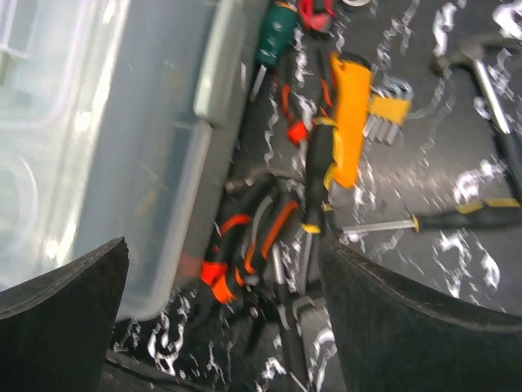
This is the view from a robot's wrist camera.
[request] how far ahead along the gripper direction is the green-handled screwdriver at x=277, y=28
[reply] Approximately 0.273 metres
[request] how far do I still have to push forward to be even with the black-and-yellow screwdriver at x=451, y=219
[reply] Approximately 0.105 metres
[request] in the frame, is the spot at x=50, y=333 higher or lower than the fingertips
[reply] Lower
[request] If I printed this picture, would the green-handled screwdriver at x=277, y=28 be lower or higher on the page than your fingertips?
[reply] Higher
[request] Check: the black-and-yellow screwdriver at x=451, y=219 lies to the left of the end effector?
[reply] No
